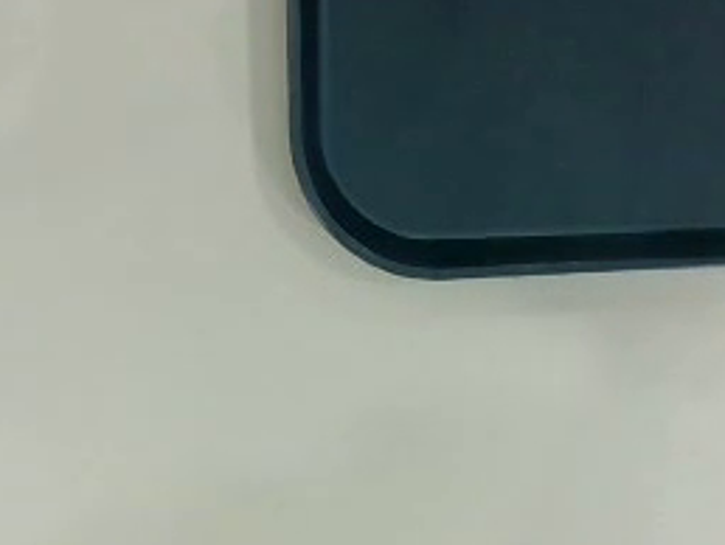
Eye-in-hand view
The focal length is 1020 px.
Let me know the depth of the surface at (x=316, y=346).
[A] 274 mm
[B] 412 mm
[B] 412 mm
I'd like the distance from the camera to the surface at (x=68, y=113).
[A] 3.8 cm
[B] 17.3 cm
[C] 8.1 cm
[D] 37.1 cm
[D] 37.1 cm
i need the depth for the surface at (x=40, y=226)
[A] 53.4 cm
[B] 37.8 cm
[B] 37.8 cm
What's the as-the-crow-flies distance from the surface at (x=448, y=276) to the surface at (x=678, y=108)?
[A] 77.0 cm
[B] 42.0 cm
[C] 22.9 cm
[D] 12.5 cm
[D] 12.5 cm
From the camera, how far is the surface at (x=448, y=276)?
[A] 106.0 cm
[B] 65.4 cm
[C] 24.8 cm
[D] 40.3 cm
[D] 40.3 cm
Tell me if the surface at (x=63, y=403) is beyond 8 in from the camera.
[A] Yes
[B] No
[A] Yes
